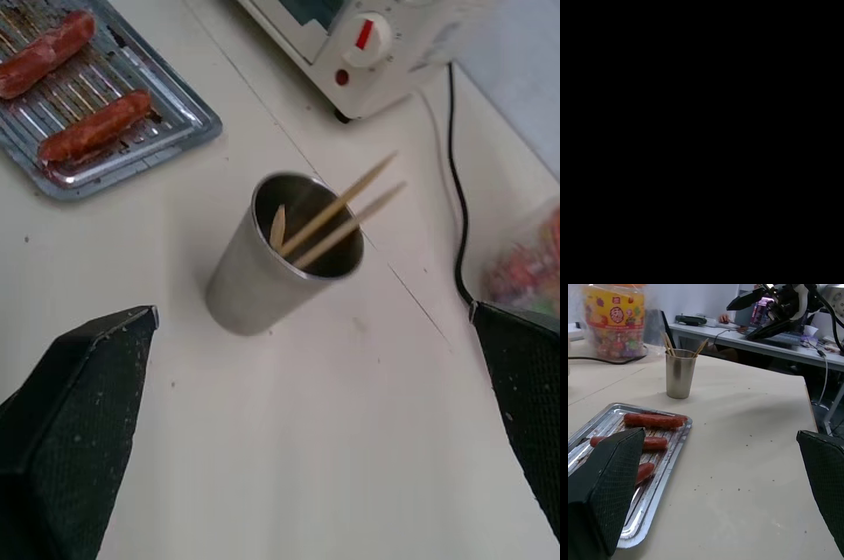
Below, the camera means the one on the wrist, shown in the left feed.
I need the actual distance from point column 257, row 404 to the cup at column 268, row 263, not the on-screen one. 9.5 cm
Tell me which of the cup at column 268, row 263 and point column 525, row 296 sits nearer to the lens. the cup at column 268, row 263
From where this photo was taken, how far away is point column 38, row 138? 28.8 cm
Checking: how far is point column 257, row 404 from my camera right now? 27.5 cm
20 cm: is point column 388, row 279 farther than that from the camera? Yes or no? yes
